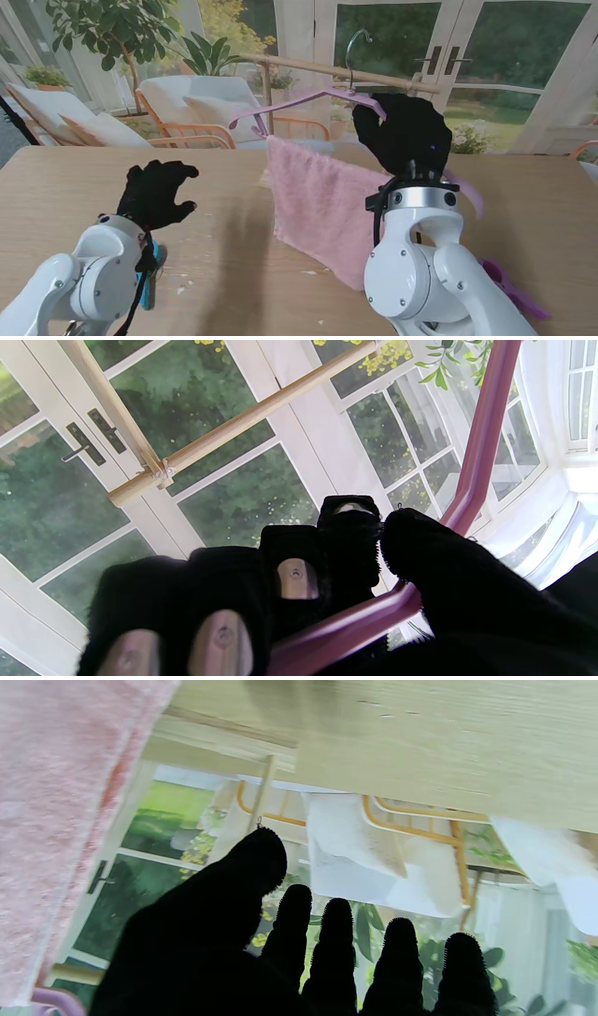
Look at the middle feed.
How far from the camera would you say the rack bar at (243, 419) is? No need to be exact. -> 24 cm
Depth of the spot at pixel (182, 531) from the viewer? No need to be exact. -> 48 cm
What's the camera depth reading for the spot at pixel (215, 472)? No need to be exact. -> 47 cm
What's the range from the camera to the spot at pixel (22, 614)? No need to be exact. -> 46 cm
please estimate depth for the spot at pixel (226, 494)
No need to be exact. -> 48 cm
